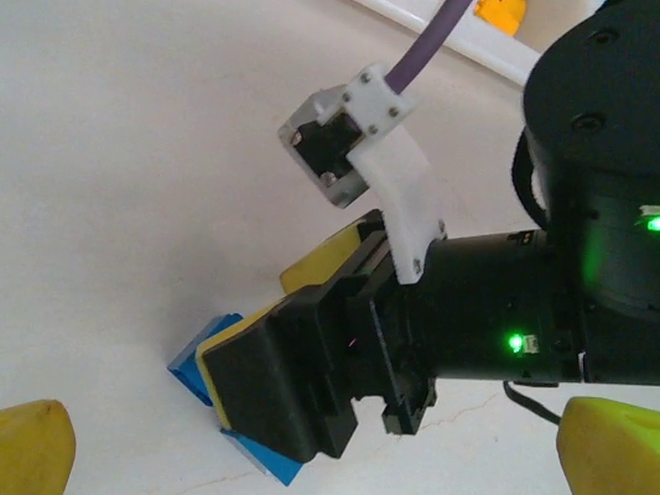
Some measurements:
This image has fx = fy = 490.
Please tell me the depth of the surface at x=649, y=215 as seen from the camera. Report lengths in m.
about 0.099 metres

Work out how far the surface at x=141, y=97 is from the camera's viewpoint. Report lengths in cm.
about 29.1 centimetres

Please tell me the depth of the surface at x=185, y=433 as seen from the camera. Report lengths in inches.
about 10.3 inches

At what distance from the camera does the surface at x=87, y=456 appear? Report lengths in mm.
about 237 millimetres

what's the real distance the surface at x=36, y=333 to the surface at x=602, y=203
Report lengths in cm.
about 25.1 centimetres

